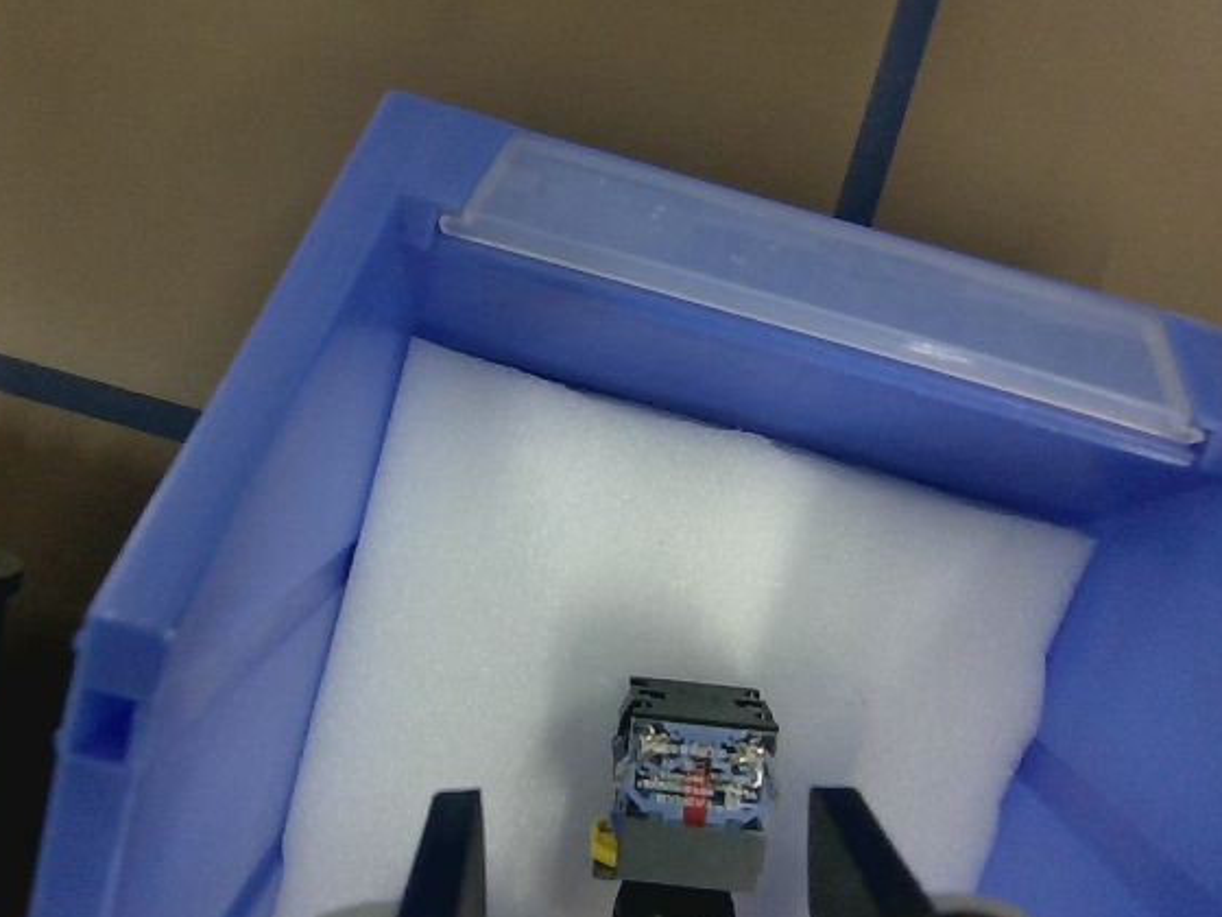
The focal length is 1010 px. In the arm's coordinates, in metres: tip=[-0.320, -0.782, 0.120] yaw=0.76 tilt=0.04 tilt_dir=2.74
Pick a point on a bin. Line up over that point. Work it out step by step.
Bin: pixel (1100, 413)
Where the gripper would land: (629, 711)
Error right in the picture ≈ 0.096 m
Error up in the picture ≈ 0.066 m
Picture right, in the arm's axes = (cos(yaw), sin(yaw)) = (cos(0.76), sin(0.76)) = (0.725, 0.689)
Picture up, in the arm's axes = (-sin(yaw), cos(yaw)) = (-0.689, 0.725)
Move = error right × picture right + error up × picture up = 0.096 × (0.725, 0.689) + 0.066 × (-0.689, 0.725) = (0.024, 0.114) m
Target = tip + move = (-0.320, -0.782) + (0.024, 0.114) = (-0.296, -0.668) m
Length of the move = √(0.024² + 0.114²) = 0.116 m
Already lined up (within 0.02 m)? 0.116 ≥ 0.02, so no
